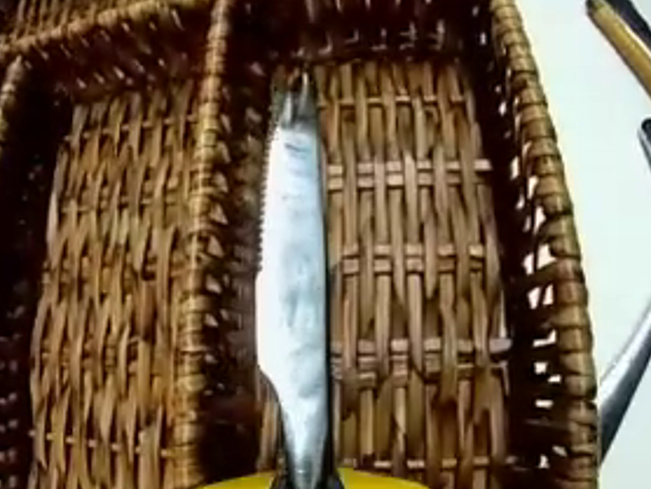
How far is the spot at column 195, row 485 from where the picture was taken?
9.7 cm
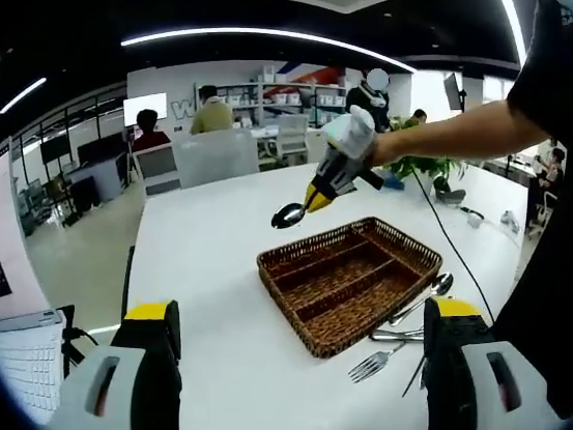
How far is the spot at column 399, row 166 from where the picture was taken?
79.7 cm
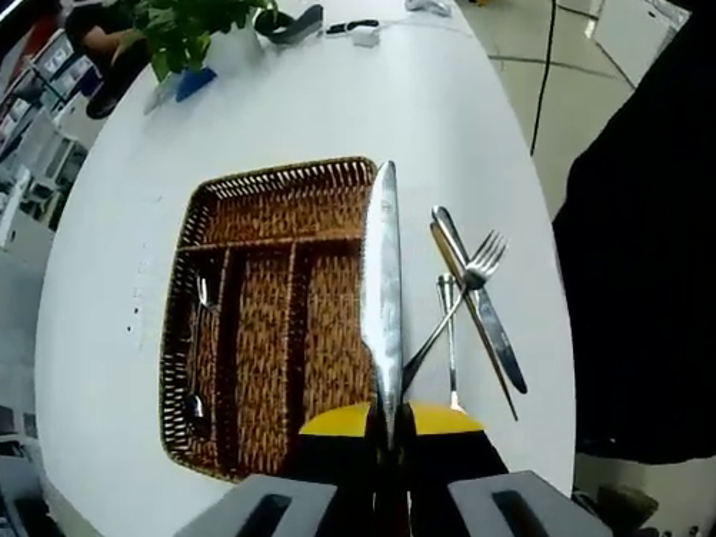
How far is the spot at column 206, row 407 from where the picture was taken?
30.2 cm
